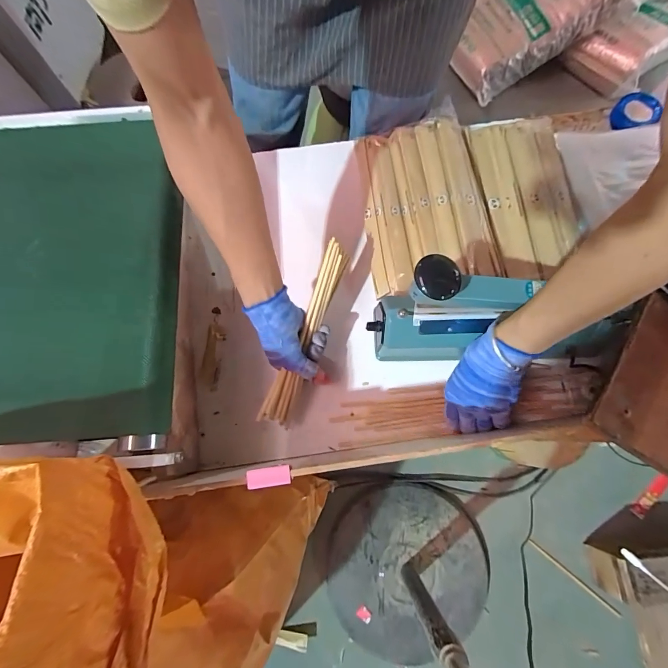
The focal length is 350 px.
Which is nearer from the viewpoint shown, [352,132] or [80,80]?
[352,132]

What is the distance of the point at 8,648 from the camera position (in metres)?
0.191

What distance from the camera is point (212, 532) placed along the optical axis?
629 mm

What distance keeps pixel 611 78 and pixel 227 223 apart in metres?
1.498

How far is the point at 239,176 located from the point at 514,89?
4.531 ft

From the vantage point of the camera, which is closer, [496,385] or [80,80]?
[496,385]

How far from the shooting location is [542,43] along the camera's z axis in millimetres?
1107

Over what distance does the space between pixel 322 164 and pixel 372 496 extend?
2.489 ft

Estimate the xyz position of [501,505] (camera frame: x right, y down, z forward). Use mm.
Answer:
(442, 455, 932)

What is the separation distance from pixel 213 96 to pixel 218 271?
28.4 centimetres

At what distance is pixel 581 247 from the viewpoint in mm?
279

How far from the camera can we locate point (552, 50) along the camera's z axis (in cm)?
113.6

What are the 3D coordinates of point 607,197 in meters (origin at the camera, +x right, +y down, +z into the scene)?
(0.392, -0.195, 0.505)

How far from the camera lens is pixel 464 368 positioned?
1.371ft

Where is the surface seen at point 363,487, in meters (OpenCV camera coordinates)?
(0.076, 0.394, 0.904)

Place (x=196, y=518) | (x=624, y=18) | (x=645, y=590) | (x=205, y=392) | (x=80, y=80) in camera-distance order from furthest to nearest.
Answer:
(x=624, y=18), (x=80, y=80), (x=645, y=590), (x=196, y=518), (x=205, y=392)

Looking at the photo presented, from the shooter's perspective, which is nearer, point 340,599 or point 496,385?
point 496,385

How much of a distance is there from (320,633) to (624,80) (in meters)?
1.842

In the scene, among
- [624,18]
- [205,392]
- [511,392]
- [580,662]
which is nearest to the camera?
[511,392]

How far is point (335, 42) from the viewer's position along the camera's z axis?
0.504m

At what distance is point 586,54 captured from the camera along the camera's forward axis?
1170 mm

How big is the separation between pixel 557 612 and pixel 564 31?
1668 millimetres

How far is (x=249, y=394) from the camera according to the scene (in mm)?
495
